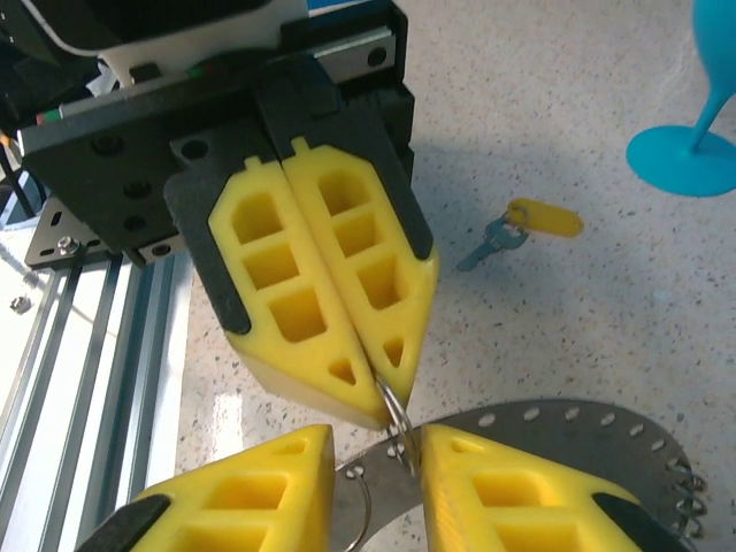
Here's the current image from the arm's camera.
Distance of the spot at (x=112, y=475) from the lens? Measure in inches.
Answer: 9.3 inches
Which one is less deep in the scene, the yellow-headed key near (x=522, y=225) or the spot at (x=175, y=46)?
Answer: the spot at (x=175, y=46)
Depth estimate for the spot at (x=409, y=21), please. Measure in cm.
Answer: 48.2 centimetres
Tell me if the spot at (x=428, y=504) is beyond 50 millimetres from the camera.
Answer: yes
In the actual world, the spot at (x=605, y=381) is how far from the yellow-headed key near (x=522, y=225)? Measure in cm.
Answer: 11.1 centimetres
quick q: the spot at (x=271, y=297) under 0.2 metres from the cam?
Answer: yes
